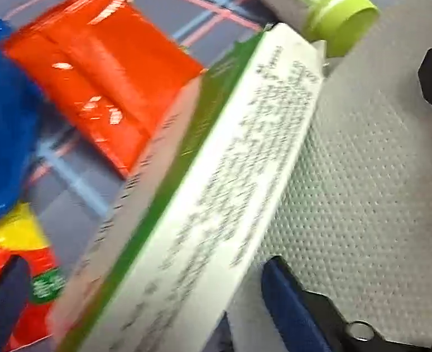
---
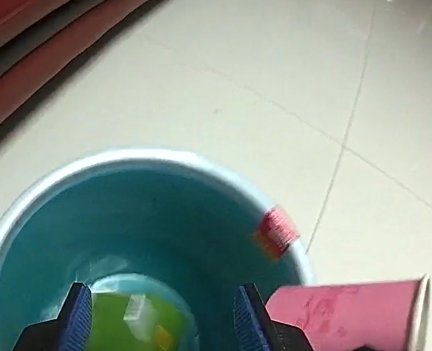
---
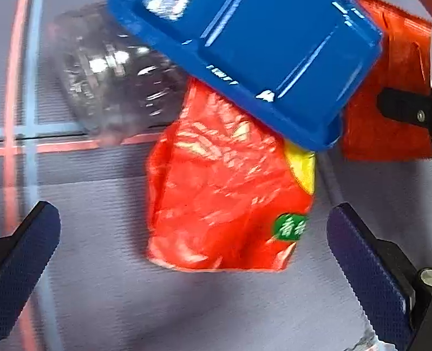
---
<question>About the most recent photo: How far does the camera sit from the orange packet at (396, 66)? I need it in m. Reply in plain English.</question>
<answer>I'd say 0.179m.</answer>
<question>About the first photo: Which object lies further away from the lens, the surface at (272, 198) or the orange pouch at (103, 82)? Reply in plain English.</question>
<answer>the orange pouch at (103, 82)</answer>
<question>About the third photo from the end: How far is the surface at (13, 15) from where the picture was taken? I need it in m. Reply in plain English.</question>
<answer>The surface at (13, 15) sits about 0.244m away.</answer>
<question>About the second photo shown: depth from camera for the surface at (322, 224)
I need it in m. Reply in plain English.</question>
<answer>I'd say 0.832m.</answer>
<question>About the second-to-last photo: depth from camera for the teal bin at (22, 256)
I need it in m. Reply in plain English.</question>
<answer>0.243m.</answer>
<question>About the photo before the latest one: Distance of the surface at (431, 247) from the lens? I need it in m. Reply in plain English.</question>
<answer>Around 0.893m.</answer>
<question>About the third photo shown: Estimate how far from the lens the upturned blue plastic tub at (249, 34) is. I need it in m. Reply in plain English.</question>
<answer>The depth is 0.113m.</answer>
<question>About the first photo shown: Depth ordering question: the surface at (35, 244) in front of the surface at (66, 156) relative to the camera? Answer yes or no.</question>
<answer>Yes.</answer>
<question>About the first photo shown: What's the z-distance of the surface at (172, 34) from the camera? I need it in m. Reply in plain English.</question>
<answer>0.222m or so.</answer>
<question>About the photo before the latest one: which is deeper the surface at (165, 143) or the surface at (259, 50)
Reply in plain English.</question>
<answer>I think the surface at (259, 50).</answer>
